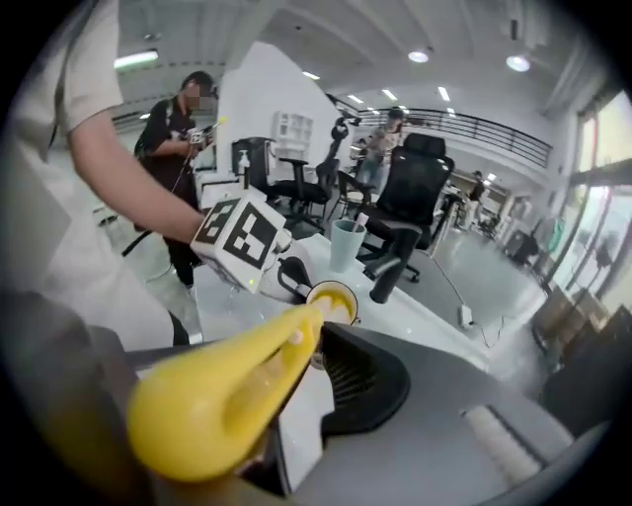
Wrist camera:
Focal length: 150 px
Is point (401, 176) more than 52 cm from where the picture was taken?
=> yes
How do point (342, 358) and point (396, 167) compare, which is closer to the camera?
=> That's point (342, 358).
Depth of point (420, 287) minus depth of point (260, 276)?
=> Looks like 93.8 cm.
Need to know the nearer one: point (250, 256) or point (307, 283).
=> Point (250, 256), it seems.
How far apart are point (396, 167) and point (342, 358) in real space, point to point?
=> About 132.9 cm.
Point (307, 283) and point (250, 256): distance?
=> I'd say 12.8 cm.
